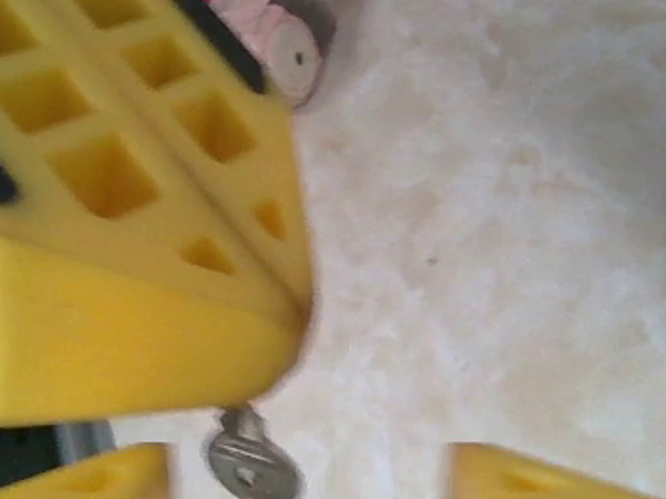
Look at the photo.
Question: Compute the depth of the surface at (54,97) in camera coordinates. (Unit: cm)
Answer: 8.7cm

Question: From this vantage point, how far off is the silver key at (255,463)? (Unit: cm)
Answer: 10.7cm

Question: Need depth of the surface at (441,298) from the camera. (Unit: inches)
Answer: 13.9in

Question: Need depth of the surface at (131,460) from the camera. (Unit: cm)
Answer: 8.5cm

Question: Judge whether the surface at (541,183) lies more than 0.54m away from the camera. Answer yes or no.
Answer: No

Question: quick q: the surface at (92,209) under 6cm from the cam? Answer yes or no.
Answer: No

